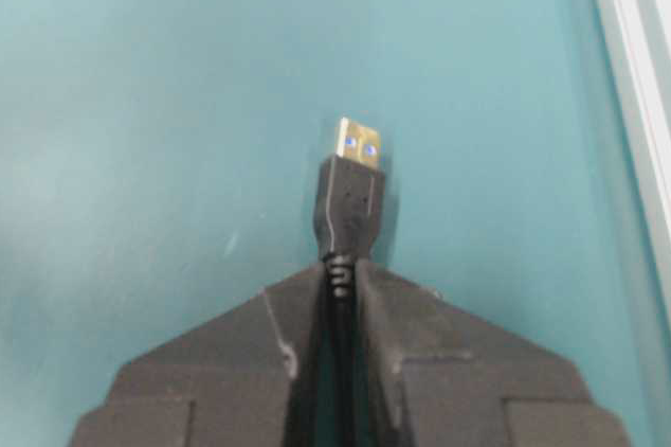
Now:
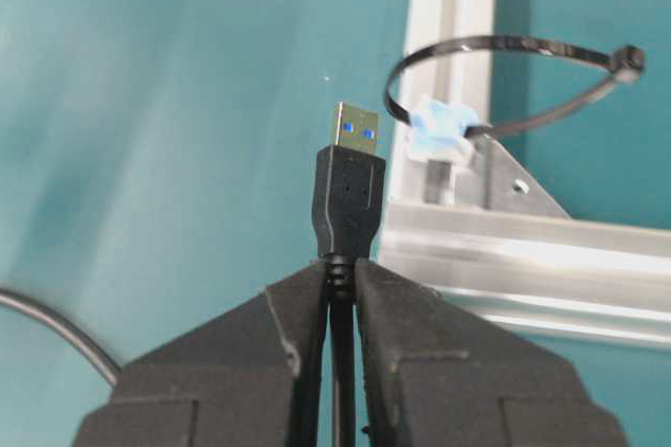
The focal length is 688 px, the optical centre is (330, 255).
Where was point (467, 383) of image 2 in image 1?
on the gripper
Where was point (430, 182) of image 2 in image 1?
out of view
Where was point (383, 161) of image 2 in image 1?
moved
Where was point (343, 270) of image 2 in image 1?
moved
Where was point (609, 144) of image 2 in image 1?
out of view
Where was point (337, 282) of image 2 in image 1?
moved
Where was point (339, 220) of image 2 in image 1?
moved
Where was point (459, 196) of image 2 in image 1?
out of view
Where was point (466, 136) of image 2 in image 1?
out of view
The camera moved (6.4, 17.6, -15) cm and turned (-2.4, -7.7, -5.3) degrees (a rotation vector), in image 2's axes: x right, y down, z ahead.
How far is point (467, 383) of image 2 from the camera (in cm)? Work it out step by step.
Match in image 1: it moves with the camera, so can't triangulate
Estimated depth ≈ 8.7 cm
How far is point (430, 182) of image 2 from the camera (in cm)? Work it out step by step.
Match in image 1: out of view, so can't triangulate
Estimated depth ≈ 22.0 cm
